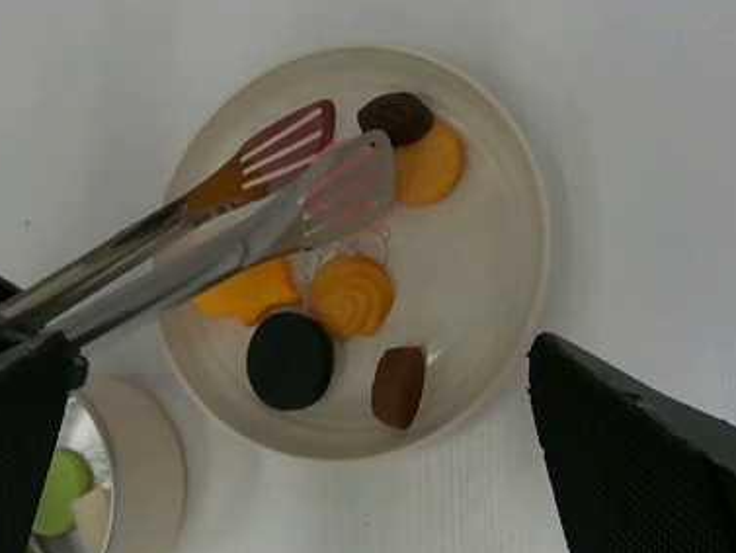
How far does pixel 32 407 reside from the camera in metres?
0.128

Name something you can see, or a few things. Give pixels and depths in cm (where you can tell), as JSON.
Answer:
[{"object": "cream plate", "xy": [498, 262], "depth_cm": 34.9}, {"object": "steel lunch box", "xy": [147, 487], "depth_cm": 35.3}, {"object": "green ball", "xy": [59, 491]}]

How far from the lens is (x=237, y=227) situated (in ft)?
0.952

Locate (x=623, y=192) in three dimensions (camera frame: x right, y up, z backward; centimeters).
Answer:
(11.1, 3.7, -34.0)

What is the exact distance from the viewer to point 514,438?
0.341m

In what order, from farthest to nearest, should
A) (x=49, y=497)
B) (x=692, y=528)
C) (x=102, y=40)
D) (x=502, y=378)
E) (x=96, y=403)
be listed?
(x=102, y=40), (x=49, y=497), (x=96, y=403), (x=502, y=378), (x=692, y=528)

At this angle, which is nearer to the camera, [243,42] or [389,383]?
[389,383]

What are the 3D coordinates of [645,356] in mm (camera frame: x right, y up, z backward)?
(115, -33, -328)

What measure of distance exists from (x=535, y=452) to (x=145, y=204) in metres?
0.245

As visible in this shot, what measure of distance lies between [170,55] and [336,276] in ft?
0.585

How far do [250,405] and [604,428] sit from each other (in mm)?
278

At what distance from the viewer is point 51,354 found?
0.451 feet

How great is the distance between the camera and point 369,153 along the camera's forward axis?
34.4 cm

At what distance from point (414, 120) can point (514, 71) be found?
0.055 m

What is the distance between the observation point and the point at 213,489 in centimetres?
38.5

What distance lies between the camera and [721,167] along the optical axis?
0.329 metres

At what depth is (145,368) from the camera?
0.408 meters
